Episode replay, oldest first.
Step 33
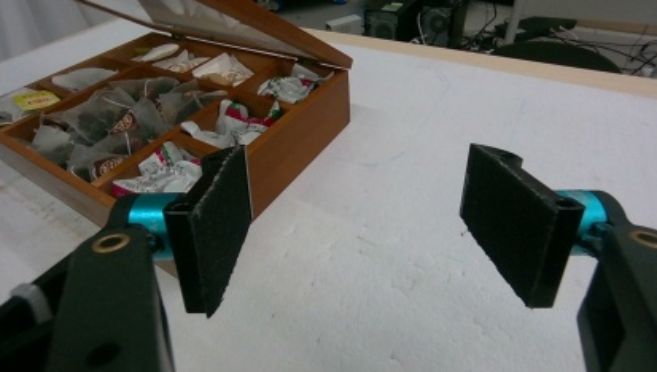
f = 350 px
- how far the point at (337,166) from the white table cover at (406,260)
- 9.9 cm
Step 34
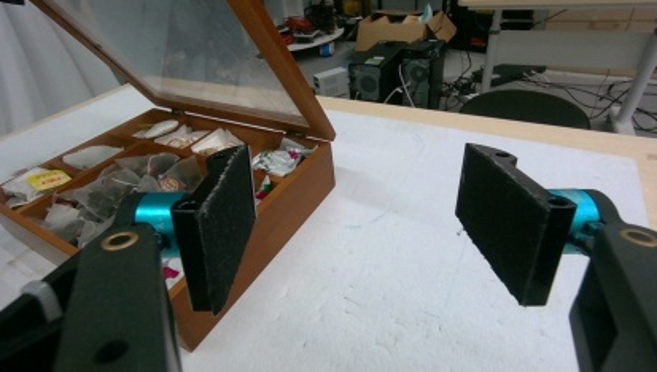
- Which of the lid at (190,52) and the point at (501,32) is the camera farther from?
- the point at (501,32)
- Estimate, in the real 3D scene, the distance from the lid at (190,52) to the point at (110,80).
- 178.7 cm
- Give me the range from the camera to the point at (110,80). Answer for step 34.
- 172.3 cm
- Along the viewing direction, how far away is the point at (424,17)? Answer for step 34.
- 234.6 cm
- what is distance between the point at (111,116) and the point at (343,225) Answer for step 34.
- 47.6 cm
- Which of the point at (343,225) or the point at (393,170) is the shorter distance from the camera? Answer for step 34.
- the point at (343,225)
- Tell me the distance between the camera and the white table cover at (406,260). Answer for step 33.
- 20.6 cm
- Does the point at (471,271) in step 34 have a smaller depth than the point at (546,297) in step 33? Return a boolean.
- false
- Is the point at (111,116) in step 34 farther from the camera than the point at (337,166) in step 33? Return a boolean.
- true
